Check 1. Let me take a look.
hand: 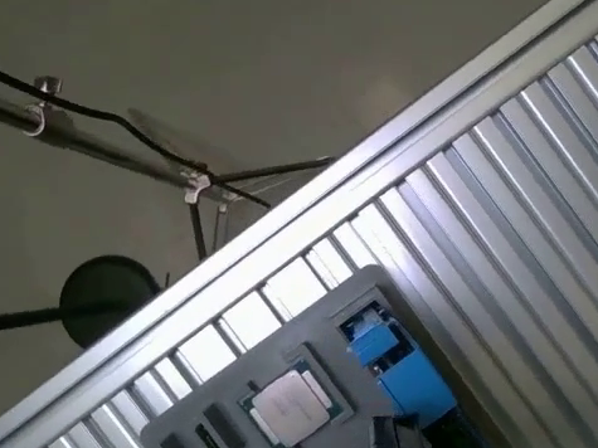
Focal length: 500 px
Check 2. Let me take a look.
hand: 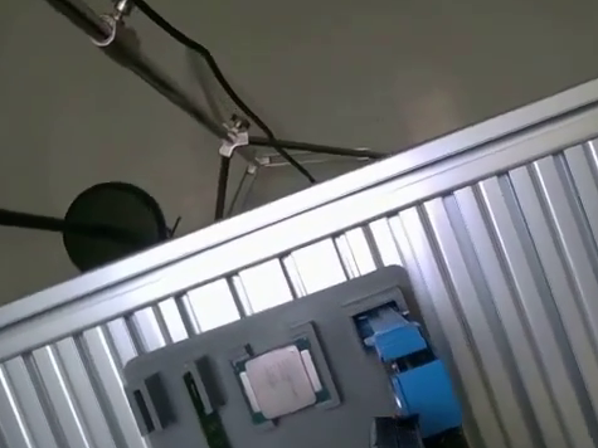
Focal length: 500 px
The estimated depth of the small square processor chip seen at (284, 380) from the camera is 12.8 inches.
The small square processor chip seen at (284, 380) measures 2.0 inches across.
